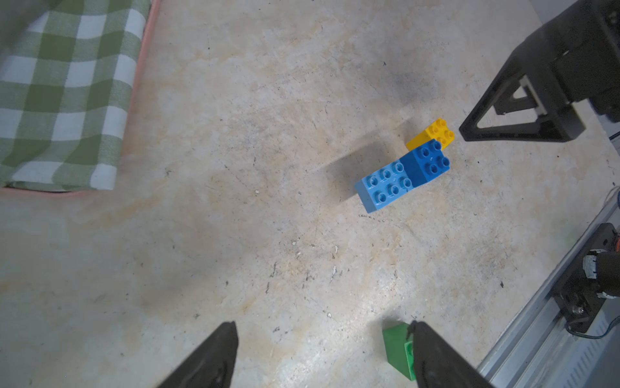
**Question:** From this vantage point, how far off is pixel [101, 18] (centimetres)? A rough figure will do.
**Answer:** Estimated at 20 centimetres.

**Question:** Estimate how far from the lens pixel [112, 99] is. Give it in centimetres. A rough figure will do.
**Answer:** Looks like 18 centimetres.

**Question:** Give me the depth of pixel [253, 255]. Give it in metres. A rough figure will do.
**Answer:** Looks like 0.21 metres.

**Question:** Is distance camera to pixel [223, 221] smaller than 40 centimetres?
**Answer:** yep

